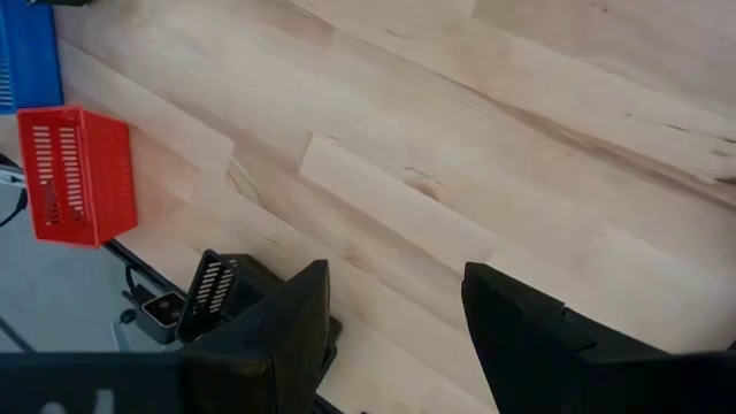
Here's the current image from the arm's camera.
How much lateral travel brings the tool tip in line with the red basket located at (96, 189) in inches? A rough figure will do. Positive means right.
Answer:
-12
